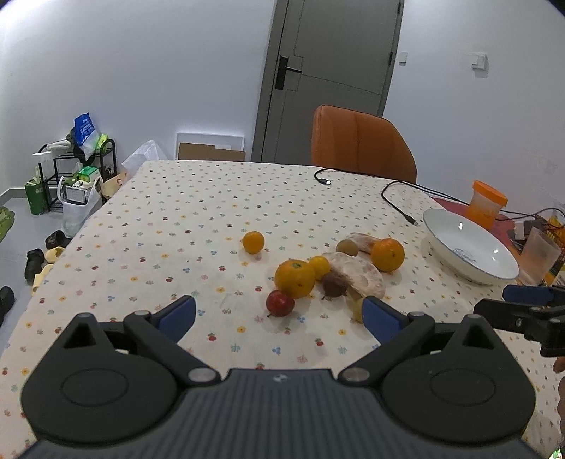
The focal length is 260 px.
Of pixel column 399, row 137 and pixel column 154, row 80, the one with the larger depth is pixel column 154, row 80.
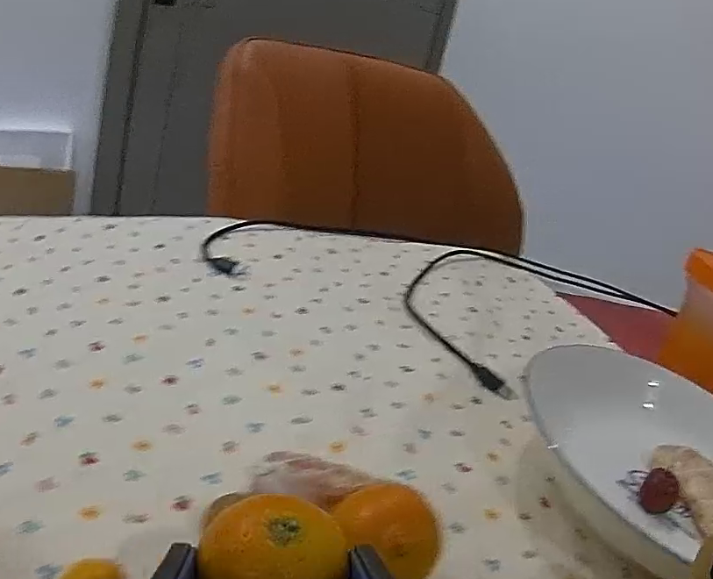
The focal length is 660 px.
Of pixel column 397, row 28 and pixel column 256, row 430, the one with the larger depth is pixel column 397, row 28.
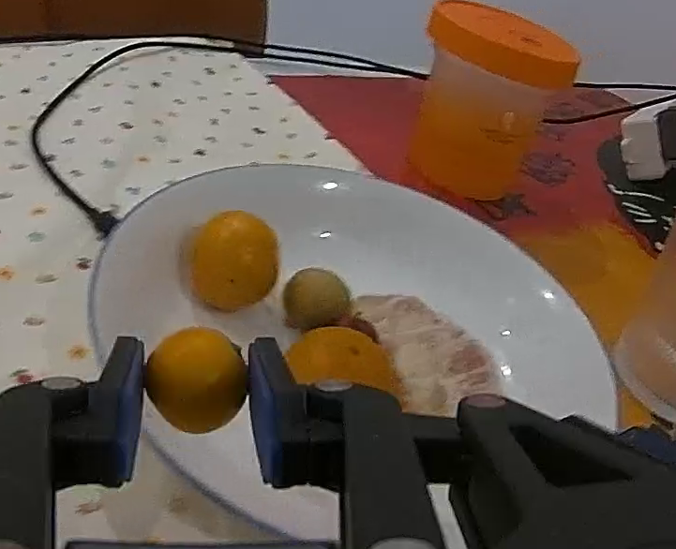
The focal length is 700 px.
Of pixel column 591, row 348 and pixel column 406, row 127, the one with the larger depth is pixel column 406, row 127.
